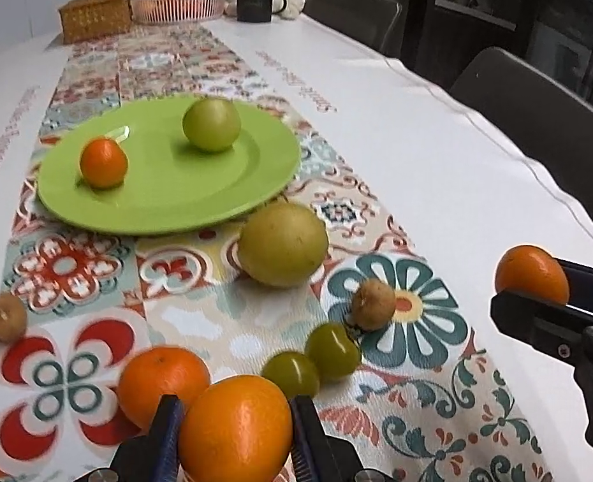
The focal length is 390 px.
### Camera-to-spot at pixel (200, 229) range (cm)? Reply in plain English.
It's 26.7 centimeters away.

### Tell me the depth offset from the spot at pixel (111, 324) to the spot at pixel (196, 280). Report lengths in cm. Reply in plain English.
My estimate is 3.2 centimeters.

### the spot at pixel (51, 220) or the spot at pixel (12, 397) nearer to camera
Reply in plain English.
The spot at pixel (12, 397) is the nearer one.

### How far does the spot at pixel (544, 201) lie from the point of view of this shot (cm)? Reply in plain English.
About 38.5 centimeters from the camera.

### Has the spot at pixel (551, 414) got more than 30 centimeters of space between it and the camera? (Y/N)
N

### Length of the straight line joining the spot at pixel (196, 280) and the spot at pixel (544, 201) (cm)? Reply in plain English.
It's about 38.7 centimeters.

### Taking depth into account, what's the distance between the spot at pixel (551, 414) and the spot at pixel (200, 229) (cm)? Reply in plain English.
Roughly 26.6 centimeters.

